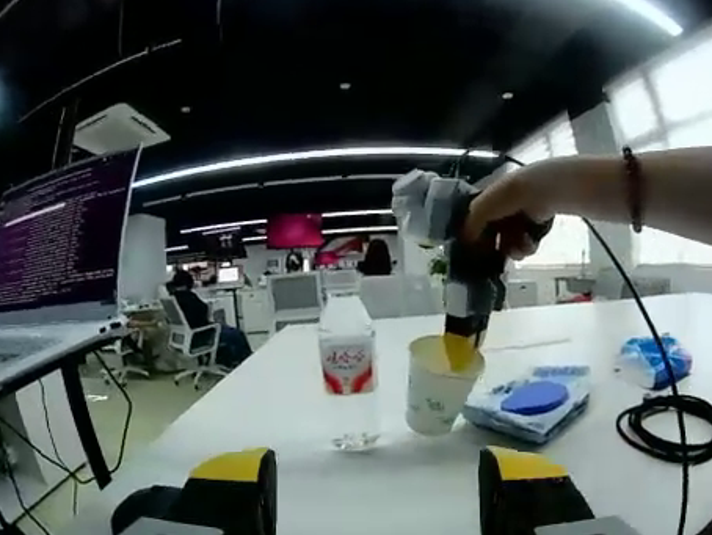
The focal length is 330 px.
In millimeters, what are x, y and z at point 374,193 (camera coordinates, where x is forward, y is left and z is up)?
(5178, -271, 1167)

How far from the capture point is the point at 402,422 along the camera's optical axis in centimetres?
35.2

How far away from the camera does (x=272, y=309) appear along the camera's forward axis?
2.80m

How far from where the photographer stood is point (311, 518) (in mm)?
192

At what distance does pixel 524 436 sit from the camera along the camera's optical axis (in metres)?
0.26

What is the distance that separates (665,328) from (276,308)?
269.3 centimetres

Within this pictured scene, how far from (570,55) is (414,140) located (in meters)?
2.44

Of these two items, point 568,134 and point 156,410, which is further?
point 568,134

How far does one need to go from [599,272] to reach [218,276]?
418.8 cm

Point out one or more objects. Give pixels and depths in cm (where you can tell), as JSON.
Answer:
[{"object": "cream paper cup", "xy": [444, 385], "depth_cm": 27.5}, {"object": "small blue pack", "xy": [654, 358], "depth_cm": 32.0}, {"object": "flat blue-and-white packet", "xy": [534, 402], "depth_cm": 31.4}, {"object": "open laptop", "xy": [38, 276]}, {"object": "clear water bottle", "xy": [348, 367]}, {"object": "coiled black cable", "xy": [672, 427]}]

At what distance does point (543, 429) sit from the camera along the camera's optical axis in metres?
0.25

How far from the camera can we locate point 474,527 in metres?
0.16

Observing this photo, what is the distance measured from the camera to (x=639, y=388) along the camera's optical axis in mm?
310

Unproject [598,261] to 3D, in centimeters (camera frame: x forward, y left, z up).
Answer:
(282.5, -252.9, 12.8)

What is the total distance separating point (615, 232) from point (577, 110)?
59.56 inches

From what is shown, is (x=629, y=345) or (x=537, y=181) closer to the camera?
(x=537, y=181)

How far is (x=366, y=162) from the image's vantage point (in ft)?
16.33

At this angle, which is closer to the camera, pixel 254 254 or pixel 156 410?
pixel 156 410
